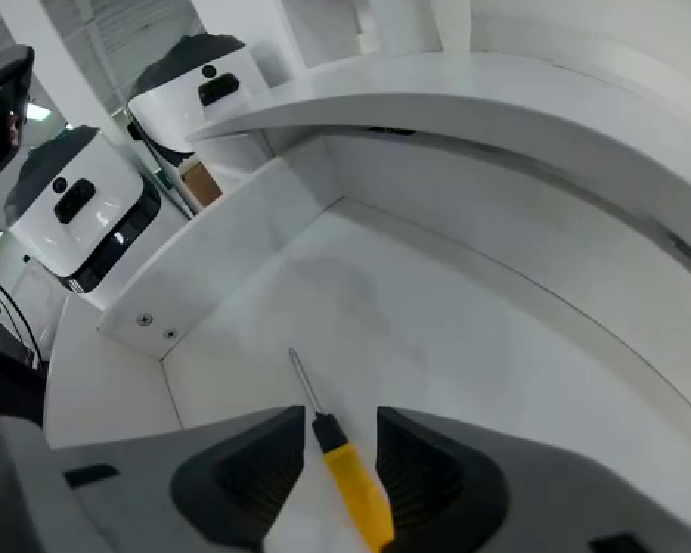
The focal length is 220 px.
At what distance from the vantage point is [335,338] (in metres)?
0.16

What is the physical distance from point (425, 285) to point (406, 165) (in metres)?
0.09

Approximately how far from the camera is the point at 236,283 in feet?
0.70

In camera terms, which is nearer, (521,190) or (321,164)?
(521,190)

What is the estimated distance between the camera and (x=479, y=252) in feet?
0.54

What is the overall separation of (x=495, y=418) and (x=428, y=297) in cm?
9.0

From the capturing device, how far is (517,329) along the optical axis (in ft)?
0.41

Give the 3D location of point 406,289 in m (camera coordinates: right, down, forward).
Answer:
(0.046, 0.010, 0.164)

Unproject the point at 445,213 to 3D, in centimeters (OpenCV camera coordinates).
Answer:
(7.7, -5.0, 16.4)

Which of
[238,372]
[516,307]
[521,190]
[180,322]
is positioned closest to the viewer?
[521,190]

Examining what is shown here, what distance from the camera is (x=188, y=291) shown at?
0.18m

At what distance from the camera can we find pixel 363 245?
202 mm

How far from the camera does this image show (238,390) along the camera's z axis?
0.15m

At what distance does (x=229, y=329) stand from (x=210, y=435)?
0.478 feet

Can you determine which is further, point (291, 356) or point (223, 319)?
point (223, 319)

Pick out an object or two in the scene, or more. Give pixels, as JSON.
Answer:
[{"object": "screwdriver", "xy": [353, 494]}]

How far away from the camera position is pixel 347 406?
0.13 meters

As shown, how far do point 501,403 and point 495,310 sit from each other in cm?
6.1
